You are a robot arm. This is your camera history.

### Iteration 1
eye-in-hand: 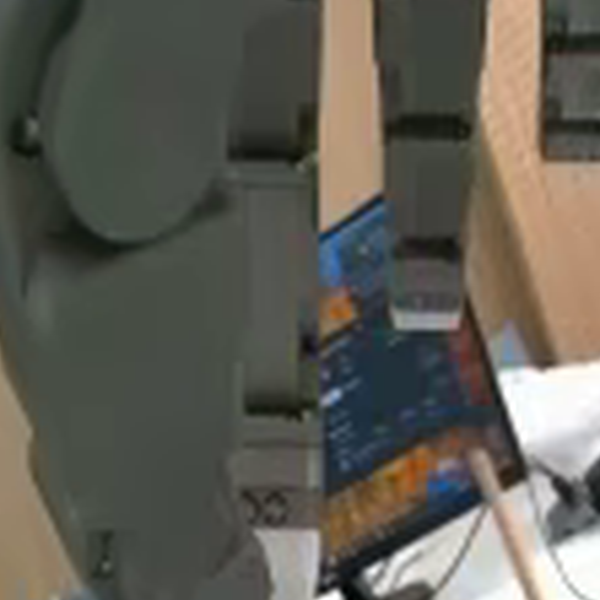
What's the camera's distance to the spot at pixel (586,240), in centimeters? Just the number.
241.1


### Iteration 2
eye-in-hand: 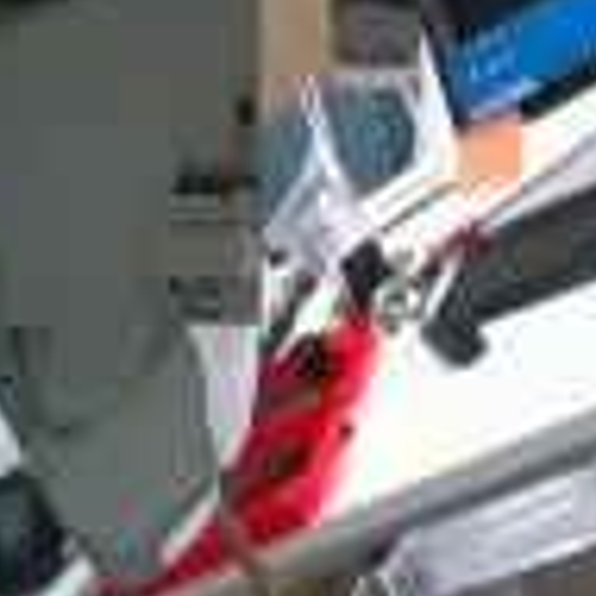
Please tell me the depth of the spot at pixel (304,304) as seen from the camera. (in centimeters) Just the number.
116.0

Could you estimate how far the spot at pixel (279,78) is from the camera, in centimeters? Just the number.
282.3

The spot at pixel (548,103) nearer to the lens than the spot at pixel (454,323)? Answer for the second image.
Nope.


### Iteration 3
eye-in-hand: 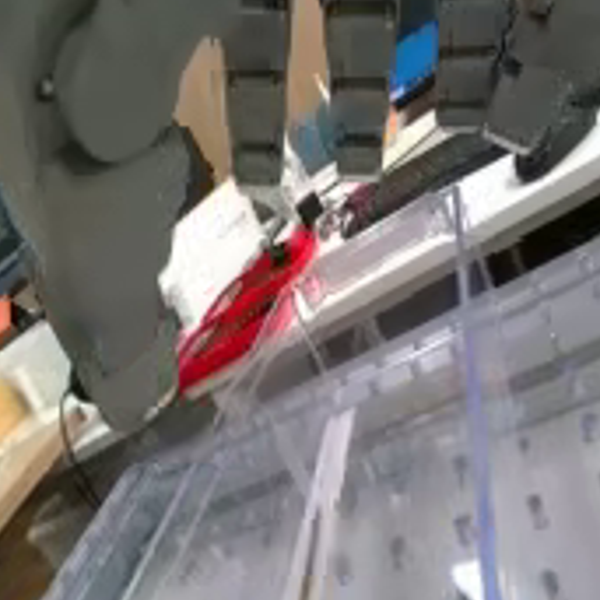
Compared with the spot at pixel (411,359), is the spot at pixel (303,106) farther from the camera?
Yep.

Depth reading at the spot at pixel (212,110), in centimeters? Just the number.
279.0

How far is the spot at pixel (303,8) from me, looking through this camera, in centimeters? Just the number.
246.8

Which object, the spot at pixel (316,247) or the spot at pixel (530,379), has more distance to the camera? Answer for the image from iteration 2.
spot at pixel (316,247)

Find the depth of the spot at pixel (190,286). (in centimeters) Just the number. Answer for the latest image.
103.2

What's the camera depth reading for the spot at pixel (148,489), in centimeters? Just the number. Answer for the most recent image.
35.4

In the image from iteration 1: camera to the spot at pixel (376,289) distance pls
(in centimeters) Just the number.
94.3

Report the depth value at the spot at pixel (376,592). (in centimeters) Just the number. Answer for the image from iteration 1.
108.0

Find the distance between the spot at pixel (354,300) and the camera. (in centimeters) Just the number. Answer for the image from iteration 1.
95.1

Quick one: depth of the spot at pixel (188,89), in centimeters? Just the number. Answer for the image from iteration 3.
282.1

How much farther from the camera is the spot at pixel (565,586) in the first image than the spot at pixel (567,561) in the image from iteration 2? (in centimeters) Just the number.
47.4

